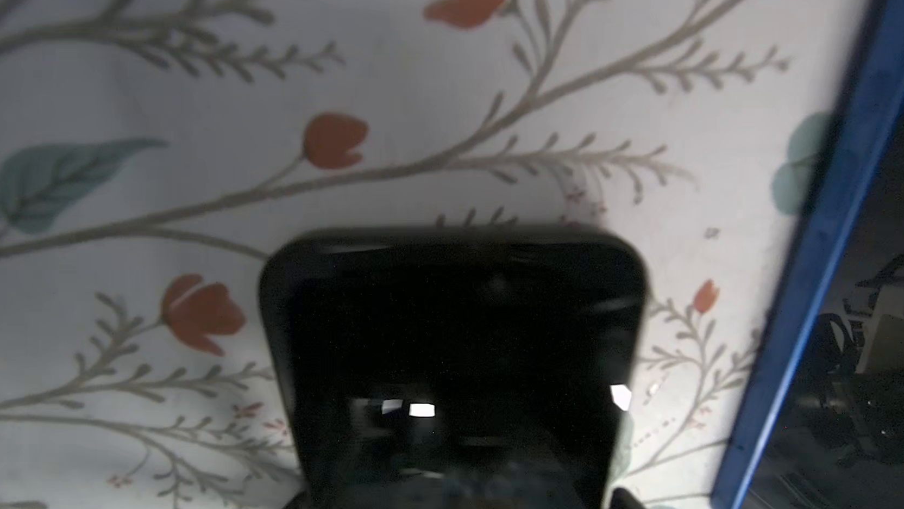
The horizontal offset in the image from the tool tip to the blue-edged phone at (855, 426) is 10.3 centimetres to the right.
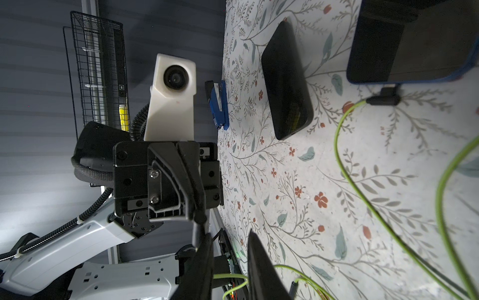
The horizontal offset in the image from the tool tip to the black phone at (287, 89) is 7.2 centimetres to the right.
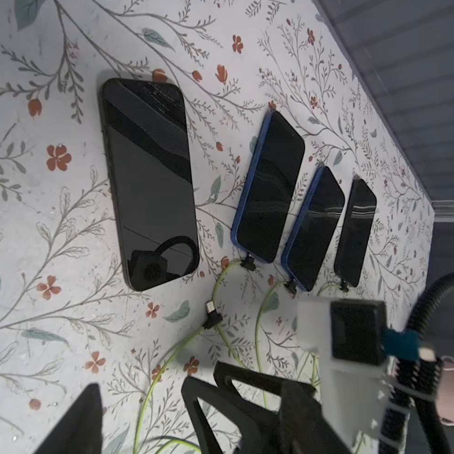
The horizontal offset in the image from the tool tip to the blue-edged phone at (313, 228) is 15.9 centimetres to the right.
